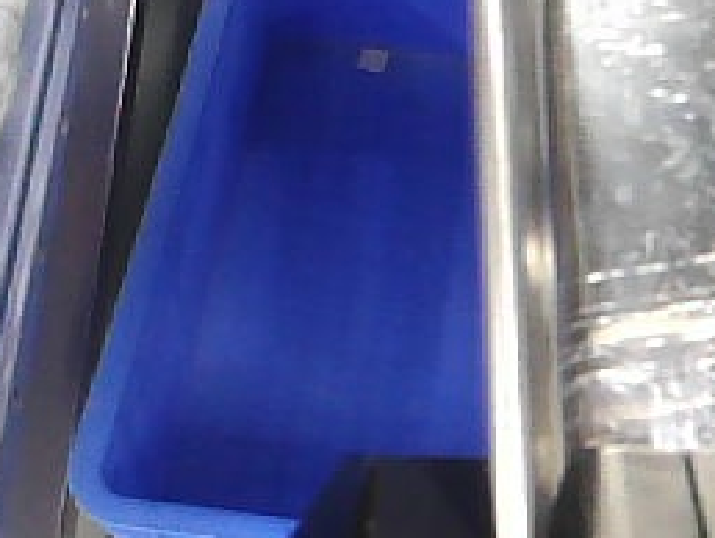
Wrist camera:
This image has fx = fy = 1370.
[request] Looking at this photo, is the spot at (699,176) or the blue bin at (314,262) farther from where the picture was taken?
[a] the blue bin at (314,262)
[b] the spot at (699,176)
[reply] a
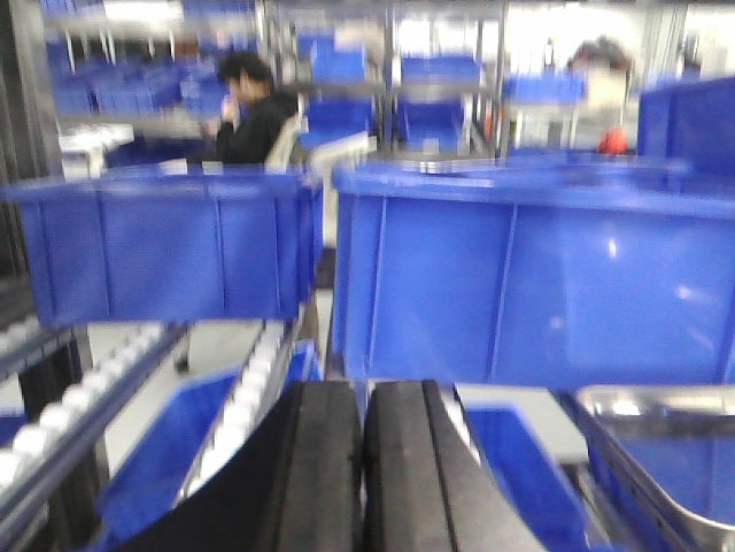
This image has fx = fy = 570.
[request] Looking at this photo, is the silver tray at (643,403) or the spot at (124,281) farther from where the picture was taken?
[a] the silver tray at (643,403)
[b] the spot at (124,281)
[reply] b
